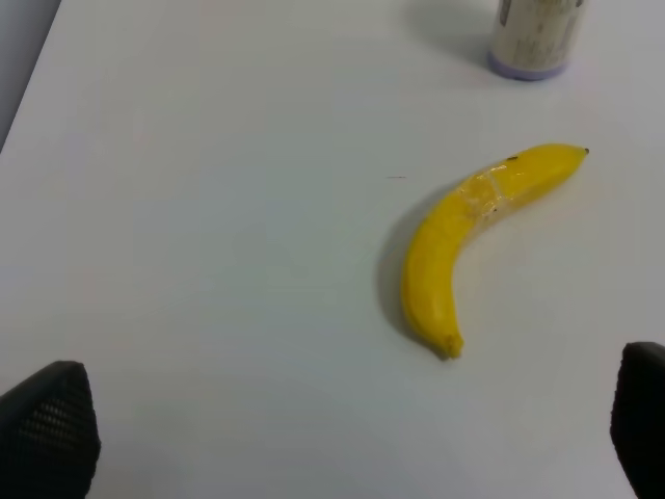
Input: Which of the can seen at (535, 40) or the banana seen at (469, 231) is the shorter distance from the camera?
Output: In the comparison between the can seen at (535, 40) and the banana seen at (469, 231), the closer to the camera is the banana.
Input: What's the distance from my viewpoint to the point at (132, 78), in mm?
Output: From the viewpoint of this photo, the point at (132, 78) is 504 mm away.
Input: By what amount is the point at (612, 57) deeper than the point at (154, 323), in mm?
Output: The point at (612, 57) sits deeper in the scene than the point at (154, 323), by 121 mm.
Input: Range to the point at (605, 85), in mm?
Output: The depth of the point at (605, 85) is 492 mm.
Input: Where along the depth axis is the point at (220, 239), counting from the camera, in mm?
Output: The camera depth at the point at (220, 239) is 421 mm.
